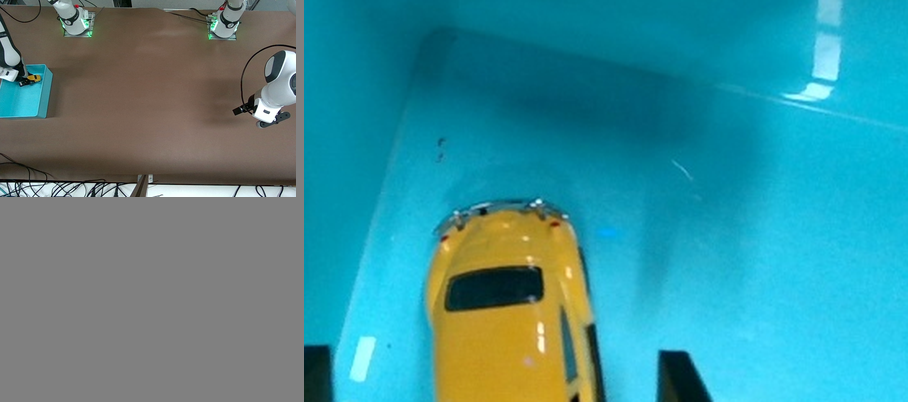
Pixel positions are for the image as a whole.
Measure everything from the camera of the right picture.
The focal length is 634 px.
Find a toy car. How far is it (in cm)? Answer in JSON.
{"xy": [513, 375], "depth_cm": 16.4}
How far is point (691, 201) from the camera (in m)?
0.19
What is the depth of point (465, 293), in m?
0.17
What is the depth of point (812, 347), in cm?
18.4
